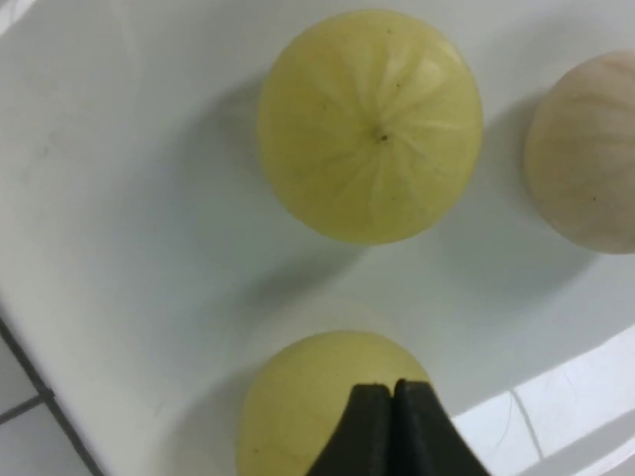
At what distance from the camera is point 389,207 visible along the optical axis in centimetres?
15.4

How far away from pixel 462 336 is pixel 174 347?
0.081m

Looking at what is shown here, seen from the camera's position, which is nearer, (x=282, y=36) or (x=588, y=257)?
(x=282, y=36)

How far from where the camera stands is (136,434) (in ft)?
0.603

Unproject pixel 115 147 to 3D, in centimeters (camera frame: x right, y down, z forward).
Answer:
(-5.0, -2.3, 17.7)

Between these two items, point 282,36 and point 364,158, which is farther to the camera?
point 282,36

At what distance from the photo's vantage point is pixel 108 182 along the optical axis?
17.8 cm

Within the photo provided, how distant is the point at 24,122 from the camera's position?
170 mm

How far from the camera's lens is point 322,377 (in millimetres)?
165

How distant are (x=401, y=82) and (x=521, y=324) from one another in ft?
0.295

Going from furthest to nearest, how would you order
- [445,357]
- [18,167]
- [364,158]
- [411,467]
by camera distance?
1. [445,357]
2. [18,167]
3. [364,158]
4. [411,467]

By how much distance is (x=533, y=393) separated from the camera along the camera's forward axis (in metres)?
0.205

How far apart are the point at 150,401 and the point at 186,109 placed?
78 mm

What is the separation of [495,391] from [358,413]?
11.5 cm

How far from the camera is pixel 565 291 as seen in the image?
0.662 ft

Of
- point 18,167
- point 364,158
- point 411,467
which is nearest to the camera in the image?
point 411,467

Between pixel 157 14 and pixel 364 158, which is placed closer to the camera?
pixel 364 158

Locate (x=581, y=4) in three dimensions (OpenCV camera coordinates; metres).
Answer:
(0.073, -0.065, 0.190)

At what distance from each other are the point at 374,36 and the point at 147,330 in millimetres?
96

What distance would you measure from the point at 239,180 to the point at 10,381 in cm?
8.2

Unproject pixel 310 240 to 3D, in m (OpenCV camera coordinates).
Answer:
(-0.002, 0.001, 0.188)

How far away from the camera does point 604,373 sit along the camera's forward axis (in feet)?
0.681

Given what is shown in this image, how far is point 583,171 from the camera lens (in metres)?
0.162
